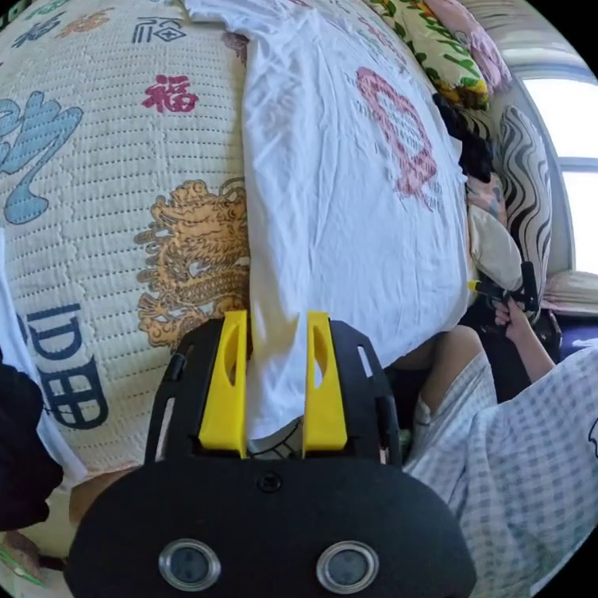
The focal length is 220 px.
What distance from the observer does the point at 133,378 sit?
5.05 inches

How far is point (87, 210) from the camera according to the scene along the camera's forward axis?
11.1cm

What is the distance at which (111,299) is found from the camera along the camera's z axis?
0.409 ft

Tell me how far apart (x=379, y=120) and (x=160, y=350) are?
455 mm

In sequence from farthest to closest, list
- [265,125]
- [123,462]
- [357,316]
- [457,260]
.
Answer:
[457,260]
[357,316]
[265,125]
[123,462]

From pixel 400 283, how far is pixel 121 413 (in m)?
0.382

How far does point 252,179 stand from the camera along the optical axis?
17.4 centimetres

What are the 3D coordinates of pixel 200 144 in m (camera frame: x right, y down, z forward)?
(-0.083, -0.138, 0.158)

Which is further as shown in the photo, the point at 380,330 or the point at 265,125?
the point at 380,330

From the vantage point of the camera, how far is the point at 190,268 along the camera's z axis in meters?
0.162

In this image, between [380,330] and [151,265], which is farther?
[380,330]

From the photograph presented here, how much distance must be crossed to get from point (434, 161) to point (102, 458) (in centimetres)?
76.5

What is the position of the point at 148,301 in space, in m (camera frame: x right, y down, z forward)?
(-0.111, 0.001, 0.142)

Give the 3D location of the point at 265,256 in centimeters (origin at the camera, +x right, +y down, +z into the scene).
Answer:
(-2.6, -3.4, 17.7)

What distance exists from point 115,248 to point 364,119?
0.376 metres

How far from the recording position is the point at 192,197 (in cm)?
16.0

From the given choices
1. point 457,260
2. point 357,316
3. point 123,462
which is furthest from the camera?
point 457,260

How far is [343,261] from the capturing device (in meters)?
0.257

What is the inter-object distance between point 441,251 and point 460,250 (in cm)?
18.4

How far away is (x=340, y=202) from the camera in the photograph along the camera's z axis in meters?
0.249

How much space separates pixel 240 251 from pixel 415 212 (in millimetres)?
341

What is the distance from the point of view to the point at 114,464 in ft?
0.349

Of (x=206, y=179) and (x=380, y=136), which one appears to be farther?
(x=380, y=136)
